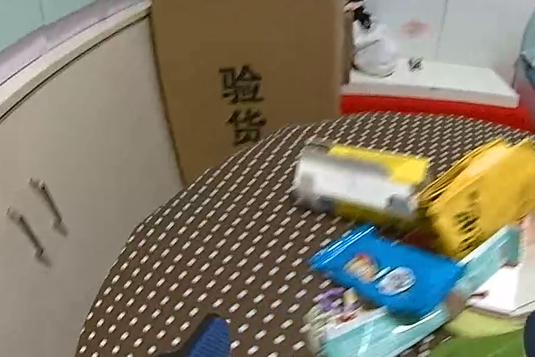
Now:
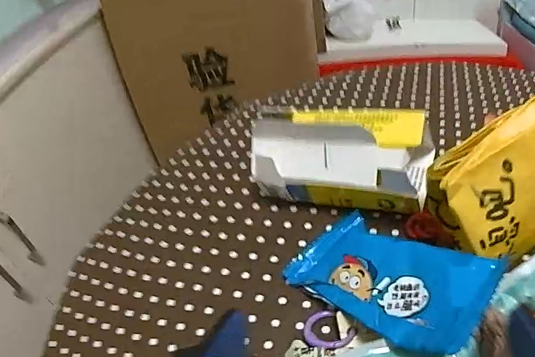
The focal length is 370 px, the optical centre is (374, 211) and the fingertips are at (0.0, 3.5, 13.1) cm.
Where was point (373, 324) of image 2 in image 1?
[373, 298]
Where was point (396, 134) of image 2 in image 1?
[406, 172]
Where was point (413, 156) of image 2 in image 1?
[415, 191]
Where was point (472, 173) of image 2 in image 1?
[451, 201]
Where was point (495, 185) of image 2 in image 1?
[466, 208]
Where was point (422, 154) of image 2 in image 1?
[421, 189]
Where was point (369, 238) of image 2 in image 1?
[377, 242]
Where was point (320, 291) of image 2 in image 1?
[336, 275]
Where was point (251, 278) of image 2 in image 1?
[282, 264]
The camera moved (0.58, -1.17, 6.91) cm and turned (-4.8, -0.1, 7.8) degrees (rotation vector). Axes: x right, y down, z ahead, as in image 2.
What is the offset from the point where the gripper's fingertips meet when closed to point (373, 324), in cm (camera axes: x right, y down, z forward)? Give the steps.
In image 1: (373, 298)
Lens distortion: small
Corrected for the turn = (373, 298) rotated by (4.8, 0.1, -7.8) degrees = (383, 265)
Disparity in y = 265 − 324 = -59 px
Pixels from centre = 265 − 211 = 54 px
Depth = (focal length × move down − pixels from centre × move ahead) / disparity = (370 × (-1.17) − 54 × 6.91) / (-59) = (-432.9 − 373.14) / (-59) = -806.04 / (-59) = 13.7 cm
Right of the camera = (x − centre x) × depth / focal length = (373 − 374) × 13.7 / 370 = 0.0 cm
Down from the camera = (y − centre y) × depth / focal length = (324 − 211) × 13.7 / 370 = 4.2 cm
From the fingertips = (right, down, depth) − fingertips = (0.0, 4.2, 13.7) − (0.0, 3.5, 13.1) = (0.0, 0.7, 0.6) cm
Between the fingers? yes
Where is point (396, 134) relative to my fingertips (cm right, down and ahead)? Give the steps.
In image 1: (406, 172)
Lens distortion: small
Corrected for the turn = (406, 172) rotated by (4.8, 0.1, -7.8) degrees = (399, 136)
Disparity in x = 399 − 396 = 3 px, too small to triangulate
Estimated depth ≈ 17.8 cm
Right of the camera = (x − centre x) × depth / focal length = (396 − 374) × 17.8 / 370 = 1.1 cm
Down from the camera = (y − centre y) × depth / focal length = (134 − 211) × 17.8 / 370 = -3.7 cm
From the fingertips = (right, down, depth) − fingertips = (1.1, -3.7, 17.8) − (0.0, 3.5, 13.1) = (1.1, -7.2, 4.7) cm
Between the fingers? no
